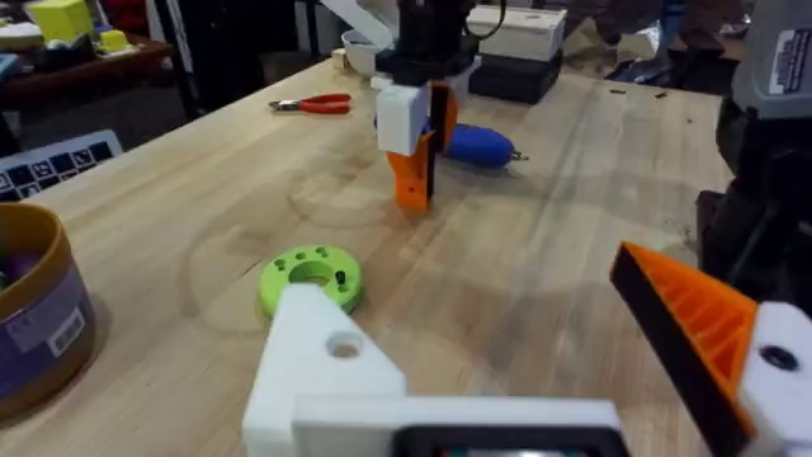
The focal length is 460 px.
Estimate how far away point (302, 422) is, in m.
0.10
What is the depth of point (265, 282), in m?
0.39
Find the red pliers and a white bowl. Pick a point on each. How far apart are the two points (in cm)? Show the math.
Red pliers: at (331, 103), depth: about 77.2 cm
White bowl: at (362, 51), depth: about 81.9 cm
Offset in the image plane: about 11.5 cm
Depth offset = 81.9 - 77.2 = 4.7 cm
Total distance = sqrt(offset in the image plane^2 + depth offset^2) = sqrt(11.5^2 + 4.7^2) = 12.4 cm
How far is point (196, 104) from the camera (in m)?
2.69
